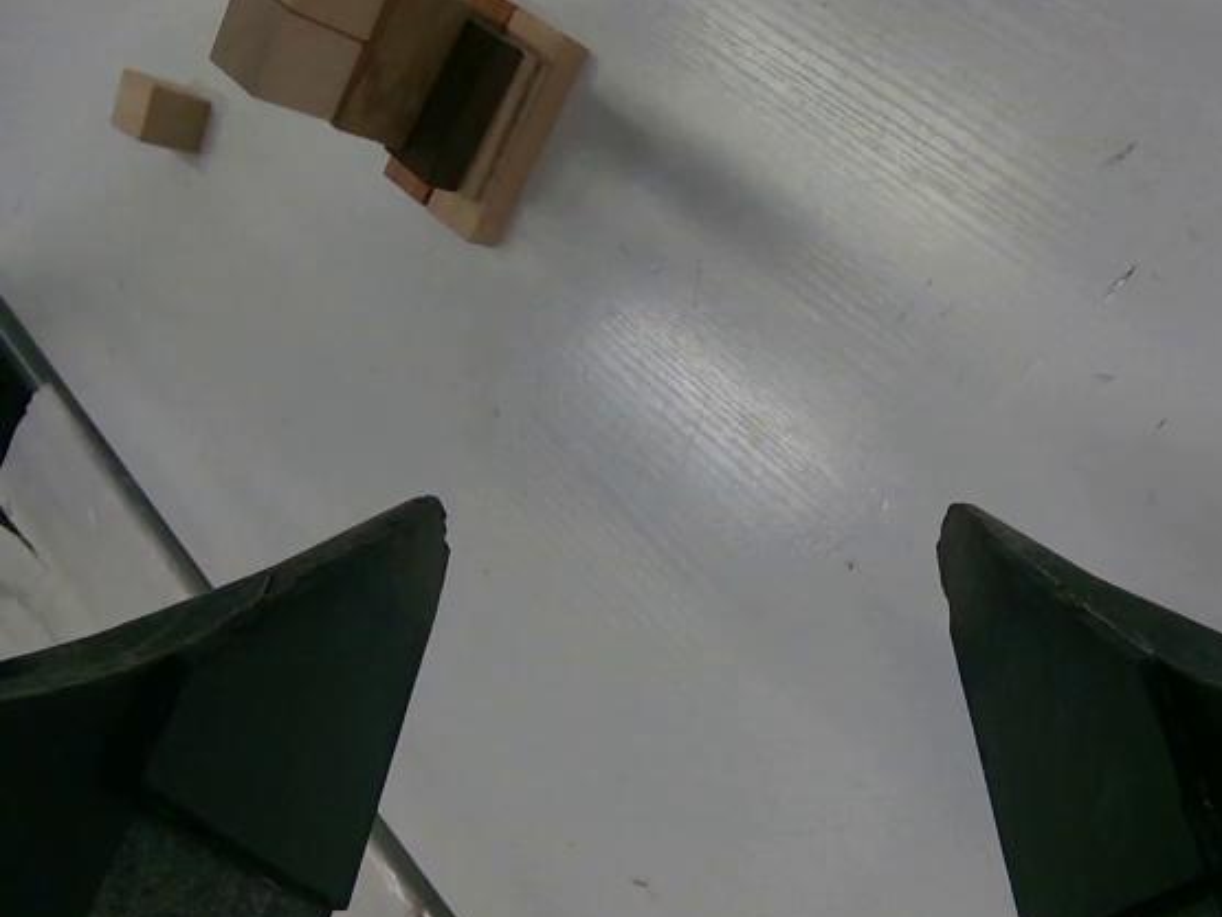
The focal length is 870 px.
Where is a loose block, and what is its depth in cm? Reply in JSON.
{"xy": [163, 108], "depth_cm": 43.3}
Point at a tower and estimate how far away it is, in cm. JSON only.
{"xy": [396, 67], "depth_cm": 29.8}
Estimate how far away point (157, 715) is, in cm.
7.5
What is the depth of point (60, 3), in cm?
51.9
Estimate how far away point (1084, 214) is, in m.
0.254
